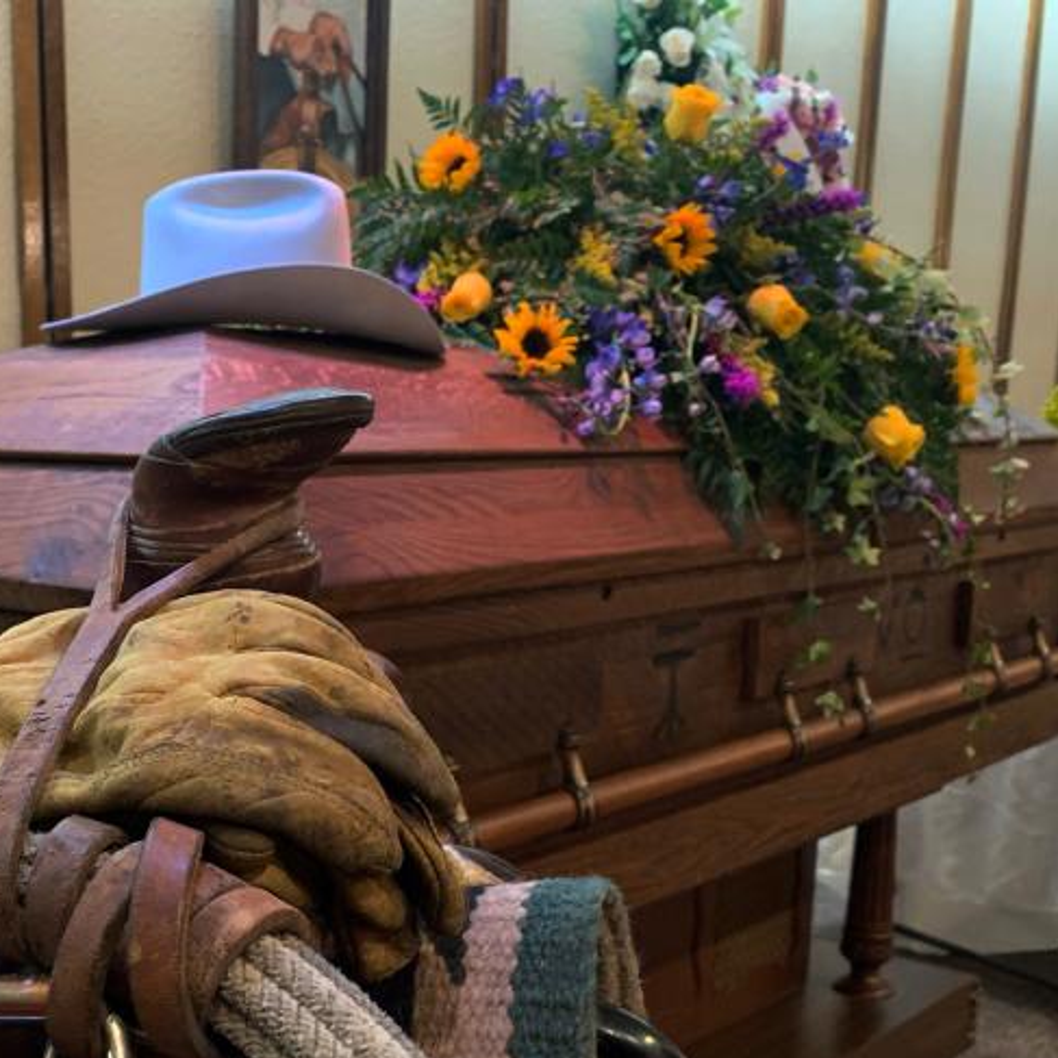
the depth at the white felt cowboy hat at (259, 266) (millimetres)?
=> 1715mm
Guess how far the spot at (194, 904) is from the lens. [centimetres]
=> 83cm
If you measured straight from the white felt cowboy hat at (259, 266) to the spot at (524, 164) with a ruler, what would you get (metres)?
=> 0.55m
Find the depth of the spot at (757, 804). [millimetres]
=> 2110mm
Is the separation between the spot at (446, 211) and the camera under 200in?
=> Yes
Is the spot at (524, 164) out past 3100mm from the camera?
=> No
